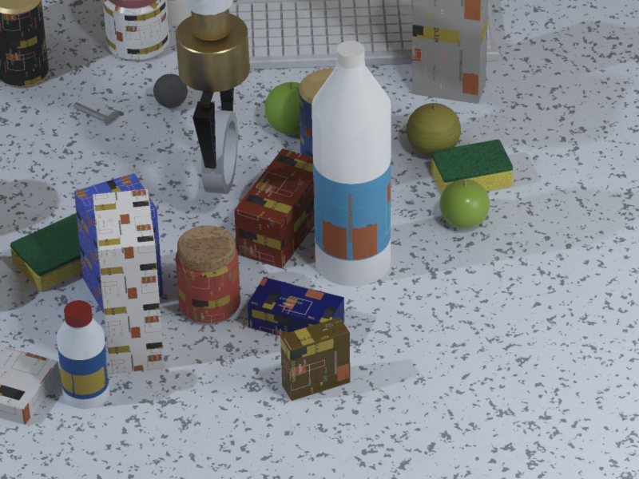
I'd like the distance from the camera to the sponge located at 49,254. [centimeters] Round it. Just the number.
312
What distance is the hex key located at 96,113 from the camera at? [centimeters] Round it. Just the number.
335
Distance of the sponge located at 49,254 relative to the hex key located at 96,113? [centimeters] Round it. Just the number.
29
Let me know the depth of the spot at 330,22. [centimeters] Round it. Just the number.
347
i need the depth for the box located at 315,358
[centimeters] Round it. Just the number.
295
Estimate the true distance between the spot at 330,22 and the box located at 315,358. [centimeters] Round it. Just the number.
67
I want to know how far the spot at 609,213 is from the spot at 244,0. [centimeters] Round it. Just the number.
62
